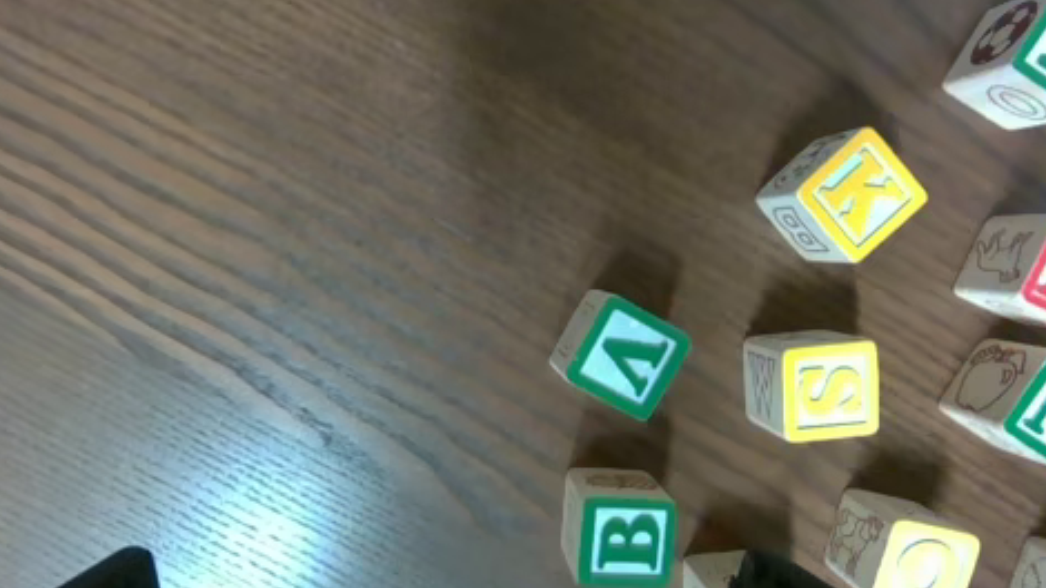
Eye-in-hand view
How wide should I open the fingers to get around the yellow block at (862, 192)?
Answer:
3.0 cm
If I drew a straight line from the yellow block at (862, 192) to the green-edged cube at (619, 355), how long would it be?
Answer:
8.8 cm
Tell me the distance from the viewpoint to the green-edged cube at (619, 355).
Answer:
22.2 cm
